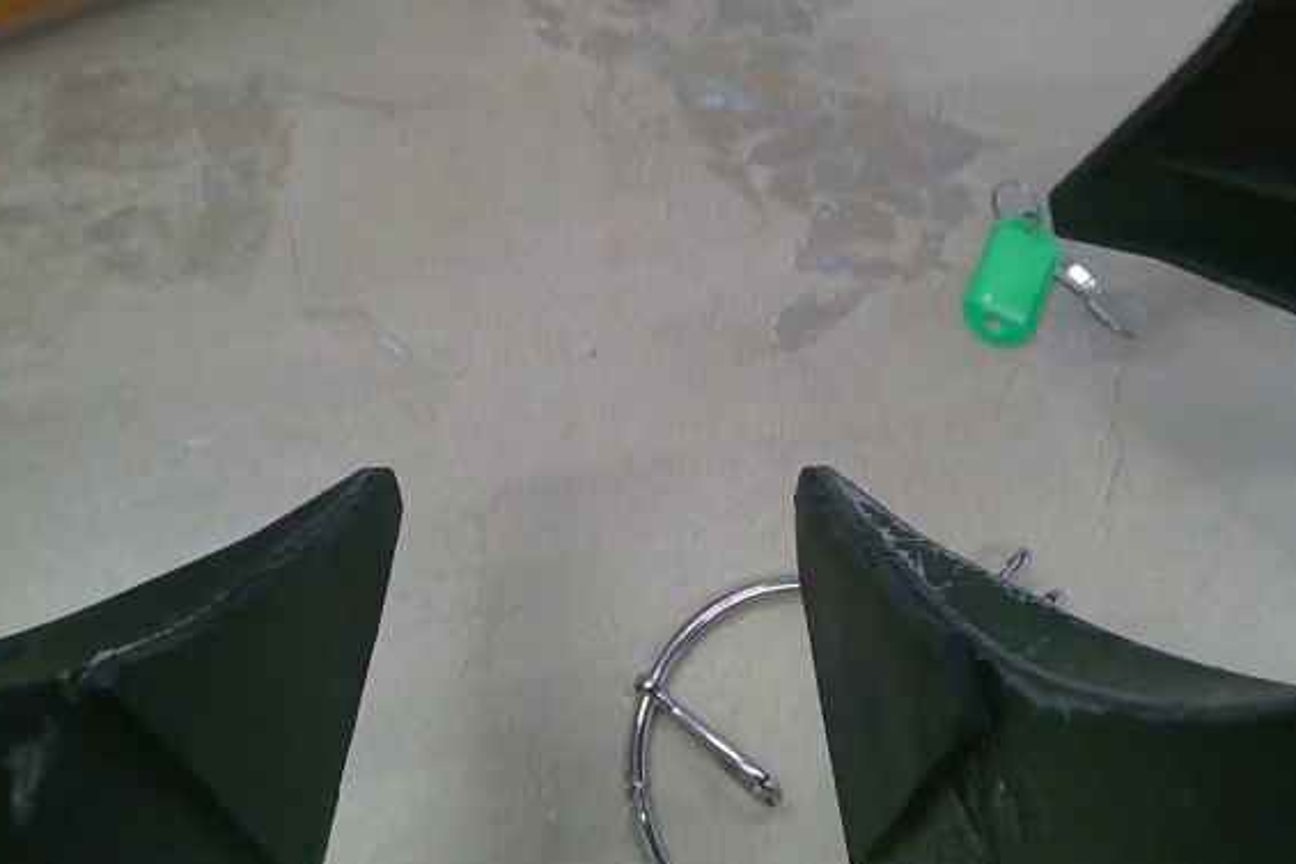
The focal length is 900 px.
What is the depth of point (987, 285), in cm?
26.7
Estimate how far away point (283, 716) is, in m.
0.099
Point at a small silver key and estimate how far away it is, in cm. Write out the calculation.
Pixel: (1074, 273)
Endpoints: (1062, 261), (1132, 336)
Size in pixels = sqrt((1132 - 1062)^2 + (336 - 261)^2) = 103 px
Physical size ≈ 3.1 cm
Distance = focal length * physical size / size in pixels = 900 * 3.1 / 103 = 27.1 cm
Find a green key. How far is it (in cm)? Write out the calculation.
Pixel: (1012, 278)
Endpoints: (977, 268), (1049, 292)
Size in pixels = sqrt((1049 - 977)^2 + (292 - 268)^2) = 76 px
Physical size ≈ 2.3 cm
Distance = focal length * physical size / size in pixels = 900 * 2.3 / 76 = 27.2 cm
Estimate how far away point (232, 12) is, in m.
0.299
